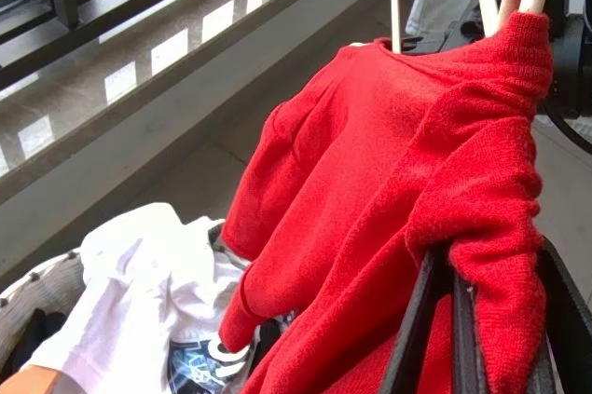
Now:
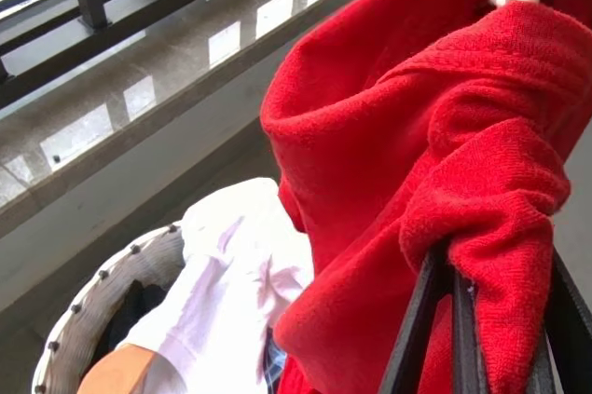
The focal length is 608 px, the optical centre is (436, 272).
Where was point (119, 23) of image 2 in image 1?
[9, 67]
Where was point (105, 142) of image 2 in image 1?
[0, 181]
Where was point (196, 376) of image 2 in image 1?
[102, 392]
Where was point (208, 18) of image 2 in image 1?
[100, 59]
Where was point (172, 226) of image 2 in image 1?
[70, 253]
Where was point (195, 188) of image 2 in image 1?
[94, 220]
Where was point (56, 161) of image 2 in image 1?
out of view
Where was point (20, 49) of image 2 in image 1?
out of view
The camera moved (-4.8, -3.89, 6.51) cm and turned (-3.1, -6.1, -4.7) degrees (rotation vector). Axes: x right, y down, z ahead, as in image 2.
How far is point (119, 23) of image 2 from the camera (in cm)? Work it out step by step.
Match in image 1: (9, 67)
Lens distortion: small
Without the rotation = (9, 67) rotated by (3.1, 6.1, 4.7) degrees = (110, 14)
Disparity in x = 110 − 119 = -9 px, too small to triangulate
Estimated depth ≈ 72.3 cm
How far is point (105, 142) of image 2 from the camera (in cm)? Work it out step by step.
Match in image 1: (0, 181)
Lens distortion: too large to triangulate
Estimated depth ≈ 71.9 cm
